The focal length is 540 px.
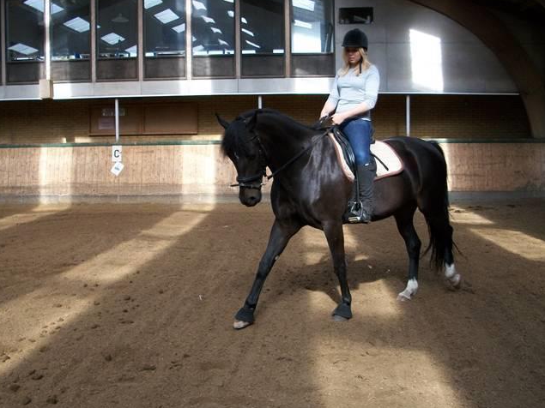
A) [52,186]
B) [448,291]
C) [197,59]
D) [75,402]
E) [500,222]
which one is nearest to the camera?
[75,402]

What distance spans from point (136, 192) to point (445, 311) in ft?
43.3

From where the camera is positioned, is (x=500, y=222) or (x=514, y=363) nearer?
(x=514, y=363)

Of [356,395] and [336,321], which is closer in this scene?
[356,395]

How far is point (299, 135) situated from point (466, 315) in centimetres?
252

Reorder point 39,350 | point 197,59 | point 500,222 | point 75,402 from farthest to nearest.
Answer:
point 197,59, point 500,222, point 39,350, point 75,402

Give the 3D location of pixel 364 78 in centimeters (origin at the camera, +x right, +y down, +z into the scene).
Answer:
(96, -131, 570)

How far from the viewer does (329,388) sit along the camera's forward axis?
3.92 m

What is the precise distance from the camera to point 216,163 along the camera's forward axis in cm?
1740

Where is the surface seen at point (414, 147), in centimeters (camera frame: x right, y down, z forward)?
(174, -70, 669)

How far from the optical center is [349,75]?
581 cm

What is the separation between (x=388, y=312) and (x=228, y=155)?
2387 millimetres

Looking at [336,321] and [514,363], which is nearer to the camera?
[514,363]

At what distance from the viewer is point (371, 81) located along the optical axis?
224 inches

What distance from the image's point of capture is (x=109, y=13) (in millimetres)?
21133

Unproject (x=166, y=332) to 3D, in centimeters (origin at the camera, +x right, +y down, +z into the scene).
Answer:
(-101, 123, 516)

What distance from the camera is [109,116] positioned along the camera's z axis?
22.4m

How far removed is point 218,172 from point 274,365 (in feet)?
44.1

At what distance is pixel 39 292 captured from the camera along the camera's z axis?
21.4ft

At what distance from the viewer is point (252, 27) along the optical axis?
2069 centimetres

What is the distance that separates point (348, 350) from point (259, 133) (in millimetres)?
2172

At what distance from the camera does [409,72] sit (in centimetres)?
2005

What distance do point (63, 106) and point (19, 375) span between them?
20.6 metres
